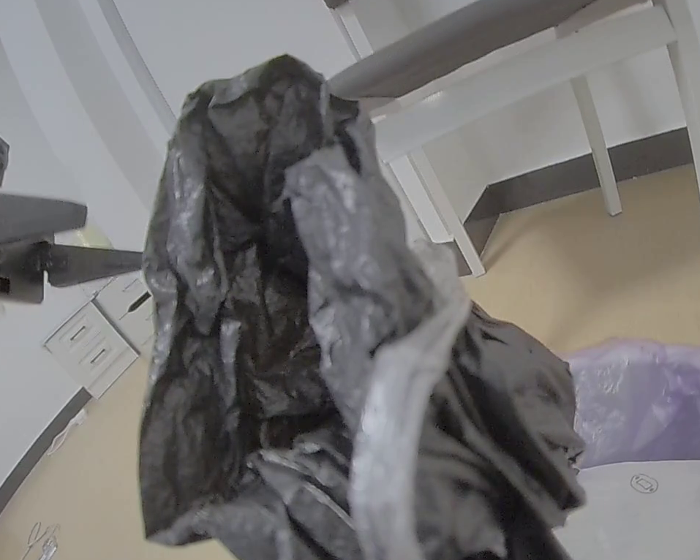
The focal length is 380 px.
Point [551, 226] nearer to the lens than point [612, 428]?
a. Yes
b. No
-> b
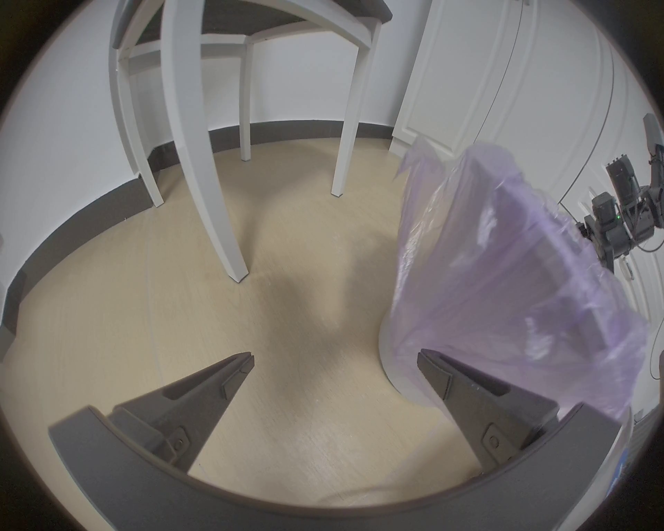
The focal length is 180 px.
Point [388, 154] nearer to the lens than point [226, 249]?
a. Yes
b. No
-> b
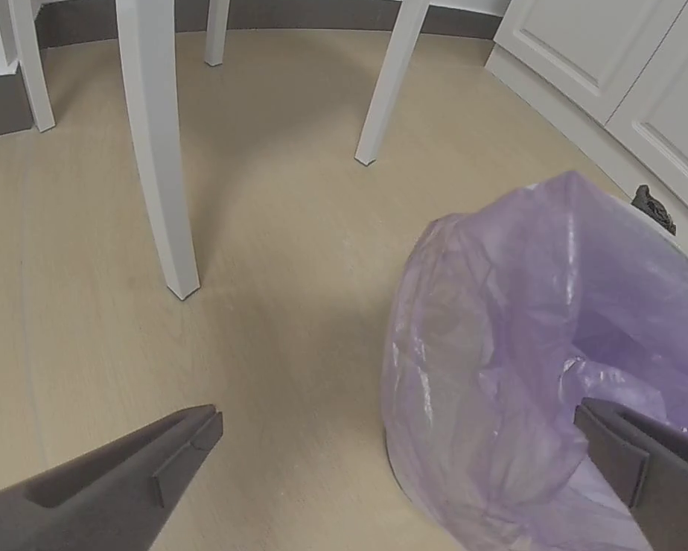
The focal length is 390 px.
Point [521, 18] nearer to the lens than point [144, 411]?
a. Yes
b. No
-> b
